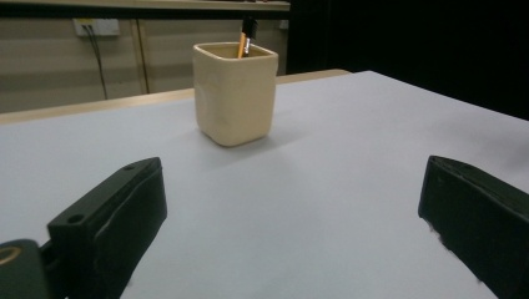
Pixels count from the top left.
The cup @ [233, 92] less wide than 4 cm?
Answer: No.
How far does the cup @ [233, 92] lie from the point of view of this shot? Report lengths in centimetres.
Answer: 29
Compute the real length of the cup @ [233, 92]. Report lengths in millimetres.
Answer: 137
